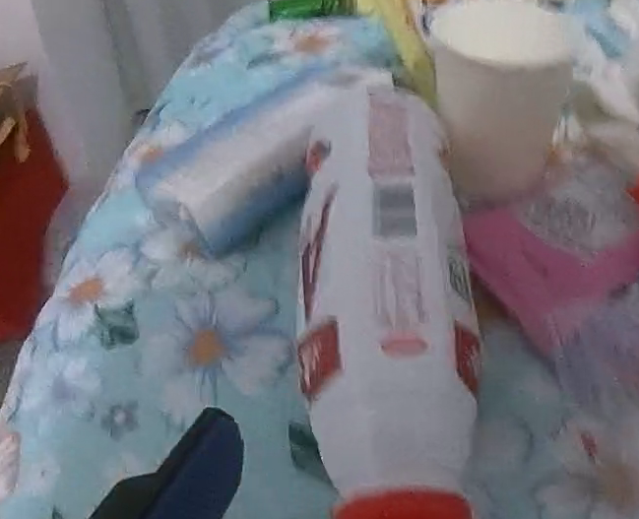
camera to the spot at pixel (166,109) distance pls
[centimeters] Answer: 41.1
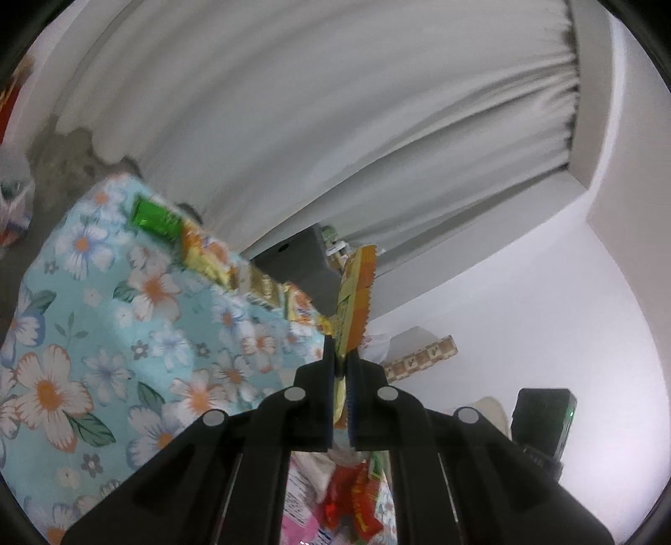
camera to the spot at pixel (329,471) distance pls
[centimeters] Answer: 24.5
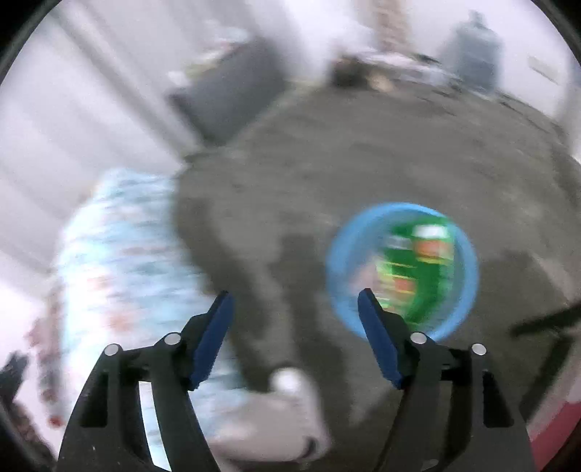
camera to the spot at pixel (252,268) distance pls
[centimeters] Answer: 67.6
